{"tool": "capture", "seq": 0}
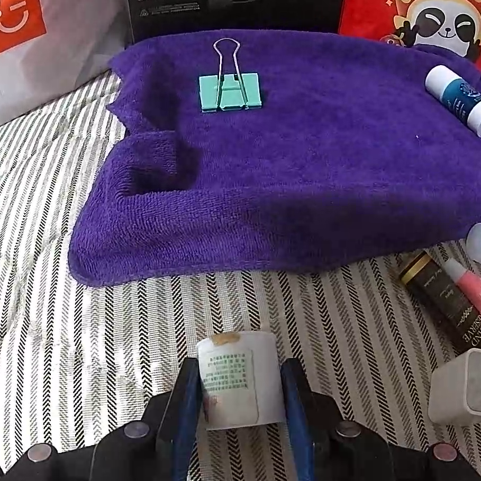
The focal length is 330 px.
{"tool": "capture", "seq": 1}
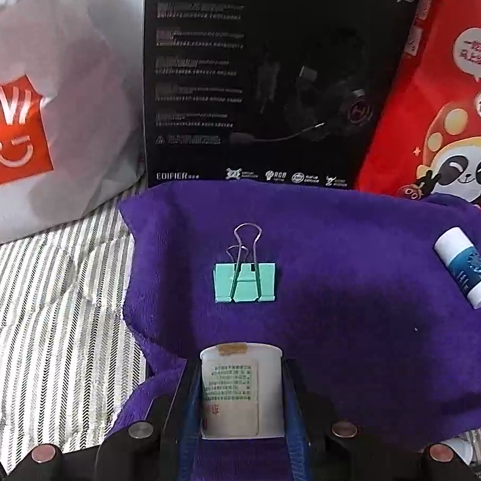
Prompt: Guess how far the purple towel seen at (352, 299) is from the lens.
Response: 23.8 cm.

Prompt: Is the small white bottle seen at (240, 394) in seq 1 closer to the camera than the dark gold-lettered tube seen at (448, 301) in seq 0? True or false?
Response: True.

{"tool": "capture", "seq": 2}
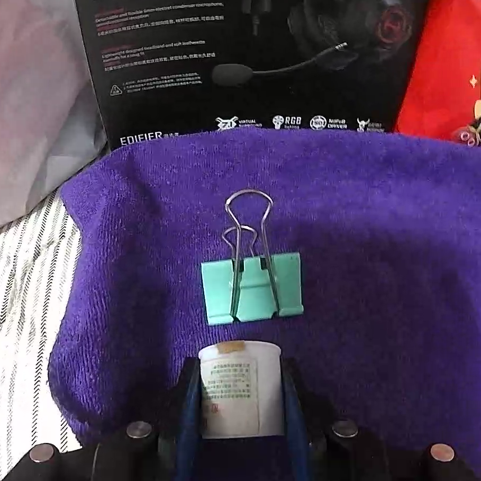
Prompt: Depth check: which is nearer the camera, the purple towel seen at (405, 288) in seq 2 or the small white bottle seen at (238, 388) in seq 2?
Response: The small white bottle.

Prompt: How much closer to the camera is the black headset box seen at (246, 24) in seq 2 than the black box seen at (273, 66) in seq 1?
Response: 7.2 cm.

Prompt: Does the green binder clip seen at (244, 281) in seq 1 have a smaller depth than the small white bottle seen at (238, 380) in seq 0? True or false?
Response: False.

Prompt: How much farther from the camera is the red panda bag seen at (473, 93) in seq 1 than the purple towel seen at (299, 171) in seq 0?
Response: 3.2 cm.

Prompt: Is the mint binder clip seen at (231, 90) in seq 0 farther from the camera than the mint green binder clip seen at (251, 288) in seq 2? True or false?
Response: True.

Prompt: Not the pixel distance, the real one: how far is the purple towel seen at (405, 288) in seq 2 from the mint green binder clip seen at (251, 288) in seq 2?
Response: 7.9 cm.

